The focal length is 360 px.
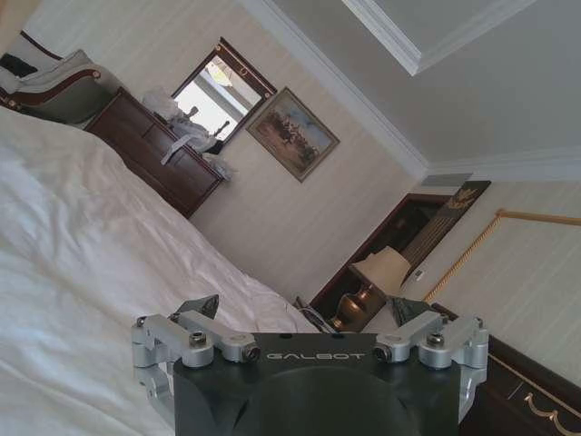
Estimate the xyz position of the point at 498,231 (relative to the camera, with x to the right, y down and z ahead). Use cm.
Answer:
(141.8, 7.6, 235.1)

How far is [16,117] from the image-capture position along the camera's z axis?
1.058m

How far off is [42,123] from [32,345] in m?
1.091

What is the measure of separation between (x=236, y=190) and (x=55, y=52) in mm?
2161

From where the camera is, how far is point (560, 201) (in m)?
2.106

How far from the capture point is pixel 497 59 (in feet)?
7.016

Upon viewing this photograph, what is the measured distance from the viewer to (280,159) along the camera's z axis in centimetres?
377.4

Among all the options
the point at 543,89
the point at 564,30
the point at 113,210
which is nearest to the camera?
the point at 113,210

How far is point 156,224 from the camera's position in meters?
1.293

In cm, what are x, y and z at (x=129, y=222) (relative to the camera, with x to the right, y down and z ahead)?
(-46.7, 1.0, 105.9)

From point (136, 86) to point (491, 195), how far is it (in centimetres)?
336.2

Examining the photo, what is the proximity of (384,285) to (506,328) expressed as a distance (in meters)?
0.834

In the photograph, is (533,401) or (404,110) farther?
(404,110)

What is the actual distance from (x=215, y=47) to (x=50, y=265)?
3465mm

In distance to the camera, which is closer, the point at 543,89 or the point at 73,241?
the point at 73,241

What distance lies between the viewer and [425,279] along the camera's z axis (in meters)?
2.607

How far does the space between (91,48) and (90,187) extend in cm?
313.3

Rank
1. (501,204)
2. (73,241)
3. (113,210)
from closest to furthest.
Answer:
(73,241) < (113,210) < (501,204)

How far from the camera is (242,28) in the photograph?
3.605 meters

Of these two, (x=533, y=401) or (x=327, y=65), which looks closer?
(x=533, y=401)

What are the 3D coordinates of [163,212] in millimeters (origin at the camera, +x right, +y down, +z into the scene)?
(-540, -34, 1574)

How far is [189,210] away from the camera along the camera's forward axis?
3.228m

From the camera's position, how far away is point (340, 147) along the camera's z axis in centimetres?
386.6
